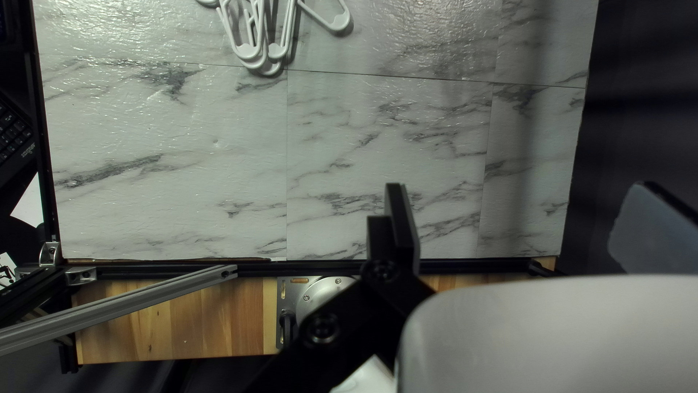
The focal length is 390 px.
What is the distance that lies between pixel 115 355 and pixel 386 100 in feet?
1.835

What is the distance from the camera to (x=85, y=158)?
521 mm

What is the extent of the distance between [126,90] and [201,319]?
13.62 inches

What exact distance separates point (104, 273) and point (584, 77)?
2.567ft

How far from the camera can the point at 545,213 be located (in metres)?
0.650

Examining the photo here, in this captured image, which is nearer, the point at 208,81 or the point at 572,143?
the point at 208,81

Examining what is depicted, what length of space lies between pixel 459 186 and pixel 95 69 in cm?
53.9

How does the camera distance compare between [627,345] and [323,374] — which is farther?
[323,374]

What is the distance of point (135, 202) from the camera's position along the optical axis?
1.781 ft

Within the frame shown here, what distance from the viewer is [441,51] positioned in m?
0.570

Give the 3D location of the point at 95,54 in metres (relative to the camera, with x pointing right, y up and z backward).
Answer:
(-0.330, 0.189, -0.498)

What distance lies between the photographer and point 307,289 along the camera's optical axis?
601mm

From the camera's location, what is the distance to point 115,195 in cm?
53.7

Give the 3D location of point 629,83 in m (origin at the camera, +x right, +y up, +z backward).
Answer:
(0.477, 0.202, -0.662)

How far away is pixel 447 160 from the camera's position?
23.80 inches

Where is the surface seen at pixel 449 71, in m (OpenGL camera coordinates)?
(0.147, 0.193, -0.577)

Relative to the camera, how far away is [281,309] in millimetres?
607

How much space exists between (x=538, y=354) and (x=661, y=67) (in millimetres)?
749

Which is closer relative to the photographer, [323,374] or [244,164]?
[323,374]

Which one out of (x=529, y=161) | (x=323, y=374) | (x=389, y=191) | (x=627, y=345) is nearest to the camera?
(x=627, y=345)

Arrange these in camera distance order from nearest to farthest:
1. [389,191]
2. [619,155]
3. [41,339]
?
[389,191]
[41,339]
[619,155]

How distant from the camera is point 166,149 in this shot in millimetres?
535

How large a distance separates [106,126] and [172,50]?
0.135 metres
